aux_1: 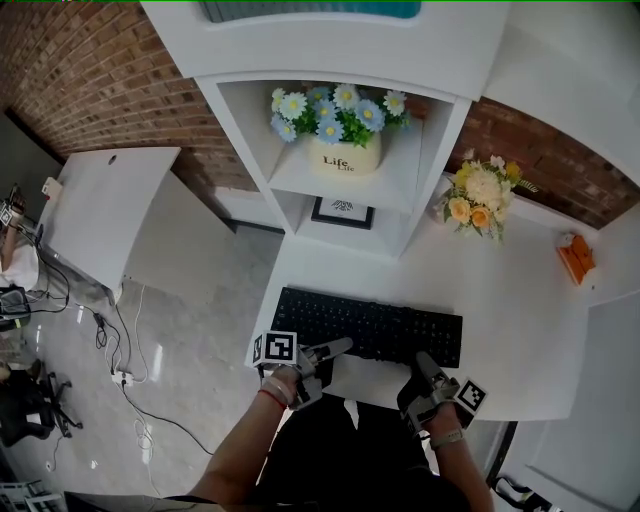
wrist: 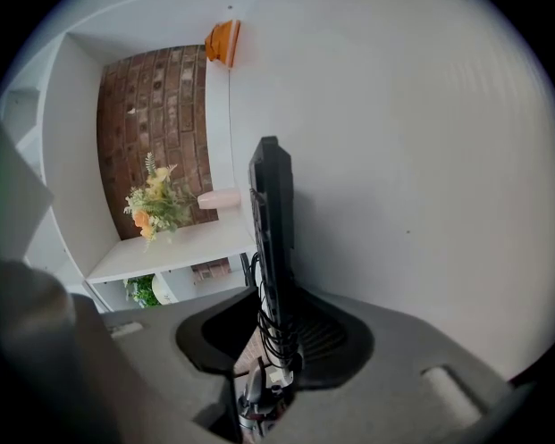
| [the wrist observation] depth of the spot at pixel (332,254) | 0.096 m. |
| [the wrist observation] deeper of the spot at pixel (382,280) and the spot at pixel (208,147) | The spot at pixel (208,147). |
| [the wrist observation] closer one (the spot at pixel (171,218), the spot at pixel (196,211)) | The spot at pixel (171,218). |
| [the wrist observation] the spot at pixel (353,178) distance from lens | 0.069 m. |
